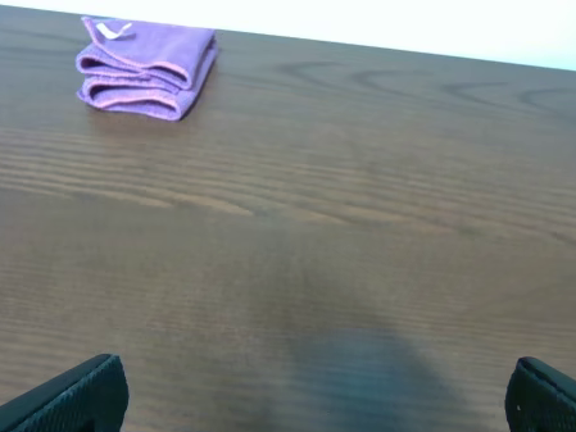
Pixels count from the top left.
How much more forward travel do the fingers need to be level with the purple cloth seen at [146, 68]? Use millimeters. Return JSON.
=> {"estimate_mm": 333}
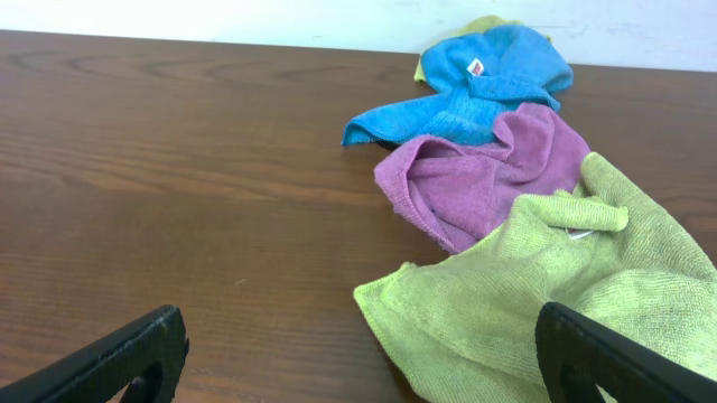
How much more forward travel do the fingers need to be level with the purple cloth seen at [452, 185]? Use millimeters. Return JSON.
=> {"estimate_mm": 198}
